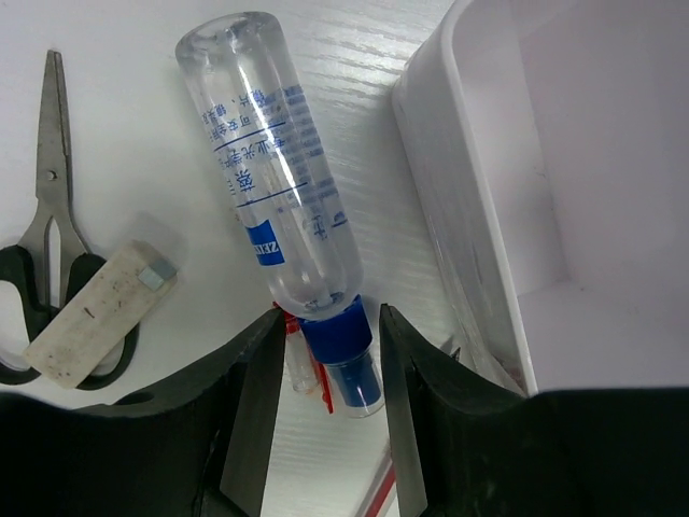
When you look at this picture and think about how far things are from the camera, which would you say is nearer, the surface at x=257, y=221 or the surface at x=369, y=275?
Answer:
the surface at x=257, y=221
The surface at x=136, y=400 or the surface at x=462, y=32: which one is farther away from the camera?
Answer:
the surface at x=462, y=32
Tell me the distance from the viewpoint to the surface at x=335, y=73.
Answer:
14.2 cm
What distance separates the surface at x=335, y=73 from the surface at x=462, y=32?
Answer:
4.4 cm
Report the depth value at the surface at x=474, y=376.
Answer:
8.6 cm
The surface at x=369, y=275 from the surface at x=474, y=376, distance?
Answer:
7.8 cm
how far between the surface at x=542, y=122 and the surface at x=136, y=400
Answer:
14.7 cm
